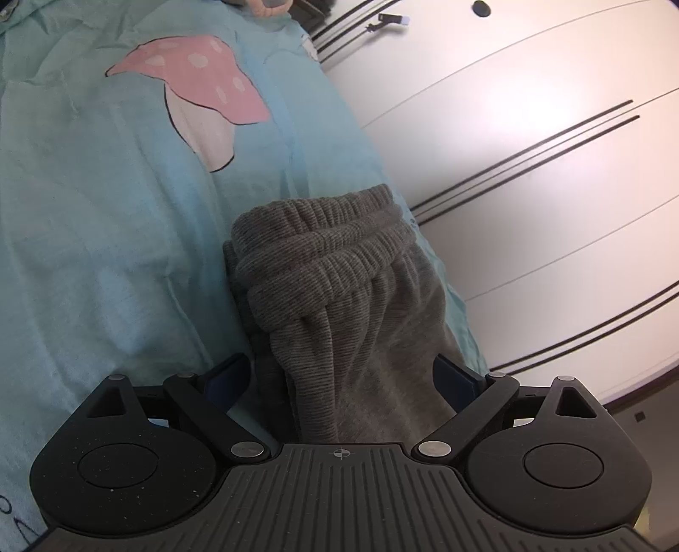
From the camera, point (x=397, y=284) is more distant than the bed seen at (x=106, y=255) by 10.1 cm.
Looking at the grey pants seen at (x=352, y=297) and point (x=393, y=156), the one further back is point (x=393, y=156).
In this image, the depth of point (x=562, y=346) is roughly 123.3 cm.
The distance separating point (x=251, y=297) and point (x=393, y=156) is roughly 126.8 cm.
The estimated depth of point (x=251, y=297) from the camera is 14.6 cm.
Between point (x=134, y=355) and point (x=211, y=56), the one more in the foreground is point (x=134, y=355).
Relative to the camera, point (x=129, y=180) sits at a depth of 13.1 cm.
